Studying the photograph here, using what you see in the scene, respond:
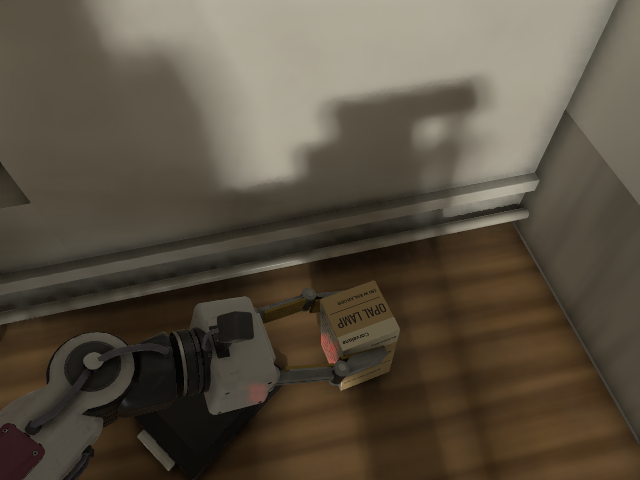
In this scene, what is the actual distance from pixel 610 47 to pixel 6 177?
2.204 ft

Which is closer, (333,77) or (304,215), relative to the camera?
(333,77)

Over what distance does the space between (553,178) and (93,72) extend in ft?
1.844

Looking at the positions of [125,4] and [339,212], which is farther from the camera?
[339,212]

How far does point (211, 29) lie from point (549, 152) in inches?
18.34

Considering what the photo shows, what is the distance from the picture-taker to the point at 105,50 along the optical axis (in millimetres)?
429

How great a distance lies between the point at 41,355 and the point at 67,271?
0.474 ft

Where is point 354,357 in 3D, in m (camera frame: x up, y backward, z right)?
(-0.126, -0.540, 0.037)

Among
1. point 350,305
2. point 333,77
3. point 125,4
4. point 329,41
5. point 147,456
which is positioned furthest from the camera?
point 147,456

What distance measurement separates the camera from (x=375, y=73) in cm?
51.2

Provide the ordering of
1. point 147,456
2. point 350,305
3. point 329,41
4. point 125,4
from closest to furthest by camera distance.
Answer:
point 125,4, point 329,41, point 350,305, point 147,456

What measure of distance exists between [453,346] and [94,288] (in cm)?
49.7

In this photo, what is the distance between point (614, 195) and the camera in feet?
1.855

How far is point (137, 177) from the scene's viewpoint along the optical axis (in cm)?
55.1

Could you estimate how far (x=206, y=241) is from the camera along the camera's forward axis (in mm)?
651

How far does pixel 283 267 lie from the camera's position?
0.760 m

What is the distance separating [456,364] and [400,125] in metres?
0.321

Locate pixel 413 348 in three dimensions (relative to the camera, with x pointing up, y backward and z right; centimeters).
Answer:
(-14.6, -68.2, 12.6)

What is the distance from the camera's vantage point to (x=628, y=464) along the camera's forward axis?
59.4 centimetres

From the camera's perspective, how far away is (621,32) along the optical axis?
0.511m

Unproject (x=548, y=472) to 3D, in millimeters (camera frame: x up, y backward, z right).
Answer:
(-272, -590, 267)

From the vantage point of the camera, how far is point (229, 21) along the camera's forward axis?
43.3 centimetres

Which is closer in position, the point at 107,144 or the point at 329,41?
the point at 329,41
